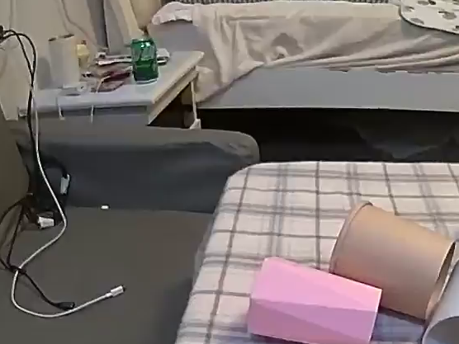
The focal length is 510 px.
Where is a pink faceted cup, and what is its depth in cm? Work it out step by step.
Location: (314, 306)
Opposite edges: (250, 292), (375, 322)
Size in pixels = √((375 - 250)² + (322 - 292)²) = 129 px
Actual size ≈ 9.8 cm
Distance = focal length × actual size / size in pixels = 510 × 9.8 / 129 = 38.7 cm
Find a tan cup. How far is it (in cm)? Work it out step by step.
Location: (393, 261)
Opposite edges: (338, 237), (441, 284)
Size in pixels = √((441 - 338)² + (284 - 237)²) = 113 px
Actual size ≈ 9.2 cm
Distance = focal length × actual size / size in pixels = 510 × 9.2 / 113 = 41.5 cm
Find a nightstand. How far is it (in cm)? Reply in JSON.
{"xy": [132, 96], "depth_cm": 115.6}
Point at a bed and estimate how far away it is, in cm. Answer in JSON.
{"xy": [405, 50], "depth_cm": 156.1}
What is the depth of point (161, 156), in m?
0.970
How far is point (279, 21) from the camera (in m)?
1.573
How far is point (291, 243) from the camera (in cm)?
54.1
